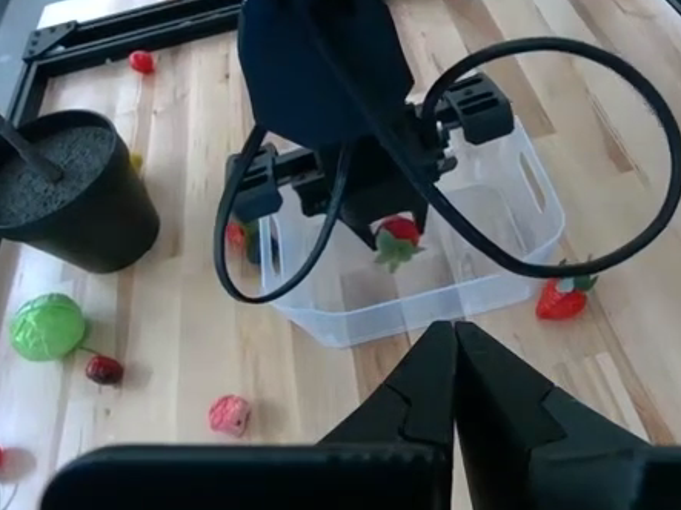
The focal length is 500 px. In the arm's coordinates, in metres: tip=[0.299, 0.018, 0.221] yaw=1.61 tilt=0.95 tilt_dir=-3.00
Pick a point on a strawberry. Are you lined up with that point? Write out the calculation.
Strawberry: at (560, 304)
Spot straight below the gripper: (490, 505)
Error right in the picture: about 0.059 m
Error up in the picture: about 0.123 m
Picture right, in the arm's axes = (cos(yaw), sin(yaw)) = (cos(1.61), sin(1.61)) = (-0.039, 0.999)
Picture up, in the arm's axes = (-sin(yaw), cos(yaw)) = (-0.999, -0.039)
Move = error right * picture right + error up * picture up = 0.059 * (-0.039, 0.999) + 0.123 * (-0.999, -0.039) = (-0.125, 0.054) m
New position = tip + move = (0.299, 0.018) + (-0.125, 0.054) = (0.174, 0.072) m
Distance to move = sqrt((-0.125)^2 + 0.054^2) = 0.136 m
Lined up (within 0.02 m)? 0.136 >= 0.02, so no
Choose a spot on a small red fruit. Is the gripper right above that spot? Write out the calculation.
Small red fruit: at (102, 370)
Spot straight below the gripper: (490, 505)
Error right in the picture: about -0.275 m
Error up in the picture: about 0.092 m
Picture right, in the arm's axes = (cos(yaw), sin(yaw)) = (cos(1.61), sin(1.61)) = (-0.039, 0.999)
Picture up, in the arm's axes = (-sin(yaw), cos(yaw)) = (-0.999, -0.039)
Move = error right * picture right + error up * picture up = -0.275 * (-0.039, 0.999) + 0.092 * (-0.999, -0.039) = (-0.081, -0.278) m
New position = tip + move = (0.299, 0.018) + (-0.081, -0.278) = (0.218, -0.260) m
Distance to move = sqrt((-0.081)^2 + (-0.278)^2) = 0.290 m
Lined up (within 0.02 m)? 0.290 >= 0.02, so no
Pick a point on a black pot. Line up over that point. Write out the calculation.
Black pot: at (99, 232)
Spot straight below the gripper: (490, 505)
Error right in the picture: about -0.285 m
Error up in the picture: about 0.189 m
Picture right, in the arm's axes = (cos(yaw), sin(yaw)) = (cos(1.61), sin(1.61)) = (-0.039, 0.999)
Picture up, in the arm's axes = (-sin(yaw), cos(yaw)) = (-0.999, -0.039)
Move = error right * picture right + error up * picture up = -0.285 * (-0.039, 0.999) + 0.189 * (-0.999, -0.039) = (-0.178, -0.292) m
New position = tip + move = (0.299, 0.018) + (-0.178, -0.292) = (0.121, -0.274) m
Distance to move = sqrt((-0.178)^2 + (-0.292)^2) = 0.342 m
Lined up already (within 0.02 m)? 0.342 >= 0.02, so no
